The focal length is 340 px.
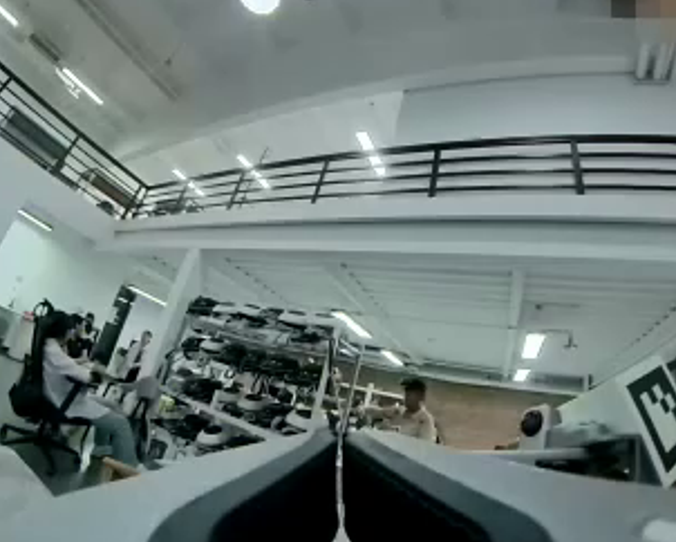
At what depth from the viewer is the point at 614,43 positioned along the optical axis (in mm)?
2916

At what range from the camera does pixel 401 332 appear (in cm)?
561.5

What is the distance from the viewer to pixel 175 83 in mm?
5902

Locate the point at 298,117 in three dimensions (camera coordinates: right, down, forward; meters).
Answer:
(-0.727, -2.846, 5.939)

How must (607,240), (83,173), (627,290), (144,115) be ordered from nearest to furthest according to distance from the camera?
(607,240) < (627,290) < (83,173) < (144,115)

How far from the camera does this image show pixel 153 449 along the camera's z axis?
3265 mm

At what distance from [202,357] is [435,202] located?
271.1 centimetres

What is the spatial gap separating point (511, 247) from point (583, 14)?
373.0 centimetres

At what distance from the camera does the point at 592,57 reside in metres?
3.012

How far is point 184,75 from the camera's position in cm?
567.6

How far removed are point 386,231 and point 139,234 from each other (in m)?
3.871

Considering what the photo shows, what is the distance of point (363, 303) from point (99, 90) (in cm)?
749.3

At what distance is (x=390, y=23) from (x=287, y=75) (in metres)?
1.874

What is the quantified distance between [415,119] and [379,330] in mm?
3322

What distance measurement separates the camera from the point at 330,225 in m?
3.315

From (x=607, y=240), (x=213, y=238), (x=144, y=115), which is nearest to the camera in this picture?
(x=607, y=240)

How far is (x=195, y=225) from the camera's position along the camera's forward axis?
13.459 ft

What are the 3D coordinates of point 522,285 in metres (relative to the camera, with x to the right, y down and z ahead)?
(1.756, 0.142, 2.996)

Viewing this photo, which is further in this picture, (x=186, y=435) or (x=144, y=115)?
(x=144, y=115)

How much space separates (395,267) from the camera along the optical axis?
3597mm

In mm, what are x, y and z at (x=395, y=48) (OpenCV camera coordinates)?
(818, -3202, 4315)

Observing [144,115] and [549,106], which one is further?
[144,115]

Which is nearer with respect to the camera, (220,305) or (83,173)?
(220,305)
